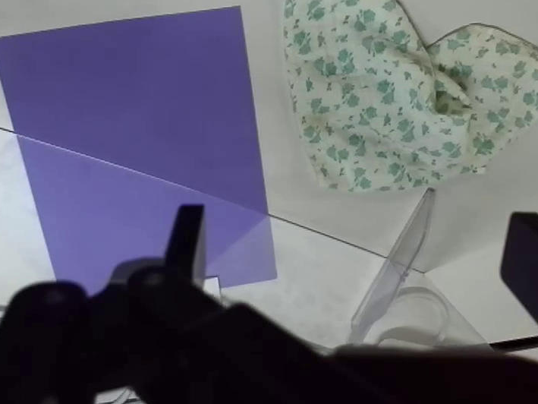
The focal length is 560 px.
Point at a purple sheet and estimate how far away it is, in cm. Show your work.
Pixel: (127, 89)
Endpoints: (115, 21), (147, 255)
Size in the image = √((147 - 115)² + (255 - 21)²) = 236 px
Physical size ≈ 26.8 cm
Distance = focal length · physical size / size in the image = 560 · 26.8 / 236 = 63.6 cm
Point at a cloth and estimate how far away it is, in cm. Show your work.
Pixel: (410, 108)
Endpoints: (284, 52), (503, 147)
Size in the image = √((503 - 284)² + (147 - 52)²) = 239 px
Physical size ≈ 27.6 cm
Distance = focal length · physical size / size in the image = 560 · 27.6 / 239 = 64.7 cm
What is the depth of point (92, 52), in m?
0.580
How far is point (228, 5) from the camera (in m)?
0.577
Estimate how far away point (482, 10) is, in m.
0.601
